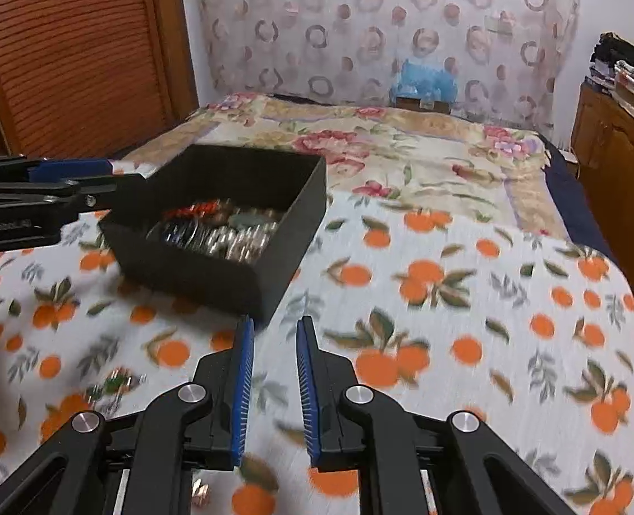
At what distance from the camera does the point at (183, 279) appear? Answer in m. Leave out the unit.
0.21
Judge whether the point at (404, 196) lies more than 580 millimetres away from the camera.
Yep.
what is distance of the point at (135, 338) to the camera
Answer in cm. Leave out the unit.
20
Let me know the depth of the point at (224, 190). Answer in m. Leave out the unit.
0.30
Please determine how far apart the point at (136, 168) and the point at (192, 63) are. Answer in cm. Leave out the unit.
204
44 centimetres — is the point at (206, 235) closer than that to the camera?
Yep.
